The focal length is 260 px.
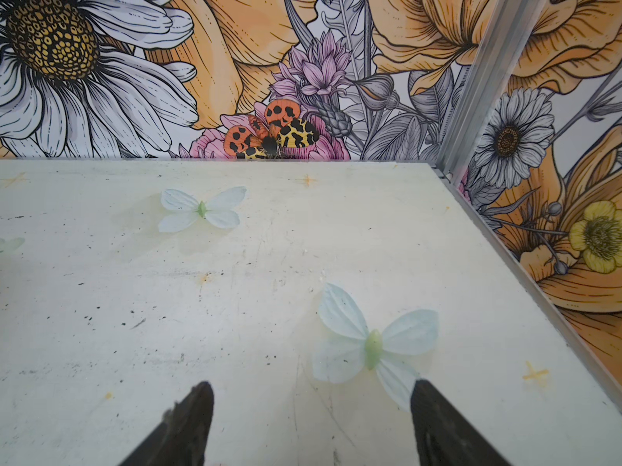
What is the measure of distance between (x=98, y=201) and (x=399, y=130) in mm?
435

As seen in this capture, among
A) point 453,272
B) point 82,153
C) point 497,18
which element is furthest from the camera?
point 82,153

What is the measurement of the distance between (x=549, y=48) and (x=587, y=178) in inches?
5.91

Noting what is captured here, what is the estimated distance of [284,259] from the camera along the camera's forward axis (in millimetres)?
263

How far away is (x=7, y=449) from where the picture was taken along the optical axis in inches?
5.89

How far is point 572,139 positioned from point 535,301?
0.173 m

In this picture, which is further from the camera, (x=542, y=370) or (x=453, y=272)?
(x=453, y=272)

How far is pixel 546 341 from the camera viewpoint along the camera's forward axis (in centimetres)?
21.3

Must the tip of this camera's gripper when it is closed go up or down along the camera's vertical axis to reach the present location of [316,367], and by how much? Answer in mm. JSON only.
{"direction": "down", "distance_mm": 39}

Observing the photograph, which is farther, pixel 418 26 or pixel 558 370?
pixel 418 26

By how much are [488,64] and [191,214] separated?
437 millimetres

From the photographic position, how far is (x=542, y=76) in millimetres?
312

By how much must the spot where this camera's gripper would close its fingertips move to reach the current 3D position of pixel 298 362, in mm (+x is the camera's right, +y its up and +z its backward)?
(-10, -37, -99)

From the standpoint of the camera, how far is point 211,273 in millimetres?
247

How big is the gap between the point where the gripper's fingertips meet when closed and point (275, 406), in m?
0.099

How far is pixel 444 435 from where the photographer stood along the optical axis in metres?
0.068

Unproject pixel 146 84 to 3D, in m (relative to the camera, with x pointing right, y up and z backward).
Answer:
(-0.225, 0.190, -0.369)

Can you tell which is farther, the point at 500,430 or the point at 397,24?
the point at 397,24

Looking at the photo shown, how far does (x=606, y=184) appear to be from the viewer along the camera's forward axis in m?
0.250

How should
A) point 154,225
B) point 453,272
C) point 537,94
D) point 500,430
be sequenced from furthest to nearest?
point 537,94
point 154,225
point 453,272
point 500,430

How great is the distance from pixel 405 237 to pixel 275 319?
168 mm

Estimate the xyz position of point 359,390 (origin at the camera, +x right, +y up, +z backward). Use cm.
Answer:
(3.4, -10.4, -18.0)

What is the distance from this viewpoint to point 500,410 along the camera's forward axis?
174mm

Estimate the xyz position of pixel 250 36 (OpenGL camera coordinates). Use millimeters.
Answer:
(-77, 234, -343)

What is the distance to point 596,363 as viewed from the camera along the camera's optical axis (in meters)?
0.202

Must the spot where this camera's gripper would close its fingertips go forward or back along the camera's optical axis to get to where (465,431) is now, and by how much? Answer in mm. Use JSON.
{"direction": "back", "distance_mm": 26}

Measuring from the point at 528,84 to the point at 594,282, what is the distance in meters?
0.231
